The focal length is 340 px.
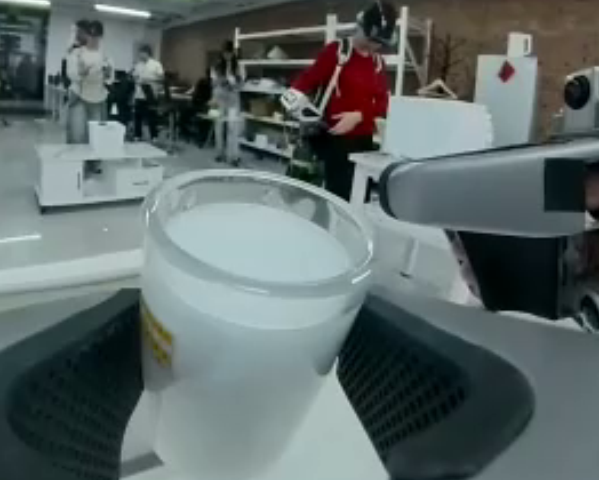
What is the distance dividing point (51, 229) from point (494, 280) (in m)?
2.52

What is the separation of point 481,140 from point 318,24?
12.192 ft

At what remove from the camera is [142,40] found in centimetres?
469.4

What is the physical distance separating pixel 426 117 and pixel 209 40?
15.350ft

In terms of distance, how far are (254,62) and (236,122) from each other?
3.294 ft

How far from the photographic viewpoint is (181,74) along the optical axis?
16.328 feet

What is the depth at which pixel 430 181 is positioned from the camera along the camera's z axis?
0.430 feet

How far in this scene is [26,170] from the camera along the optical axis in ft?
9.11

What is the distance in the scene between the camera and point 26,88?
4323 millimetres

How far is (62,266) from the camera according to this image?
0.42 meters

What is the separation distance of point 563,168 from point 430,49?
4092 mm

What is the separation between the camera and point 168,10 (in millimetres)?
4376

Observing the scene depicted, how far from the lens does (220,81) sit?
3928 mm

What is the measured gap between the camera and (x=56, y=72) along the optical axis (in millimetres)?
4407

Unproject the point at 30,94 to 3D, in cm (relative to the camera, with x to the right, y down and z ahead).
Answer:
(-456.1, -215.3, 442.7)

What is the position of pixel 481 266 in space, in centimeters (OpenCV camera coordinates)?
(8.4, 1.6, 16.2)

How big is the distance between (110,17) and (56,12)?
3.304ft

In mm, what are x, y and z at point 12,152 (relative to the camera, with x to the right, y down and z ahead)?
(-3336, -789, 3157)
